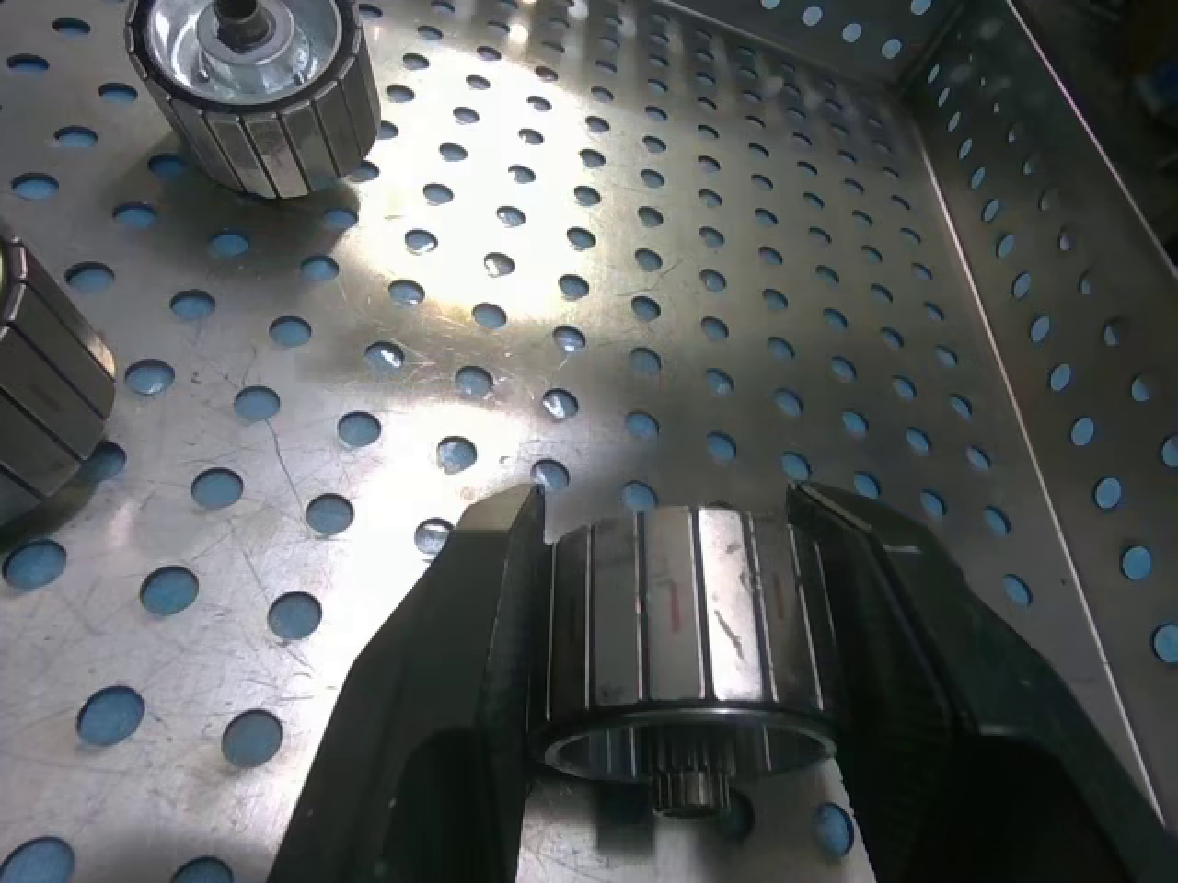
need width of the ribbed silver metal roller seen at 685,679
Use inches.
1.3 inches.
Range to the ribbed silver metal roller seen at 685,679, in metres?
0.071 metres.
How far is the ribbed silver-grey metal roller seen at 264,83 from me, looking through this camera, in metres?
0.124 metres.
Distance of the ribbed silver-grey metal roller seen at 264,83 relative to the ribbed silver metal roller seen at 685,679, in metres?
0.121 metres.
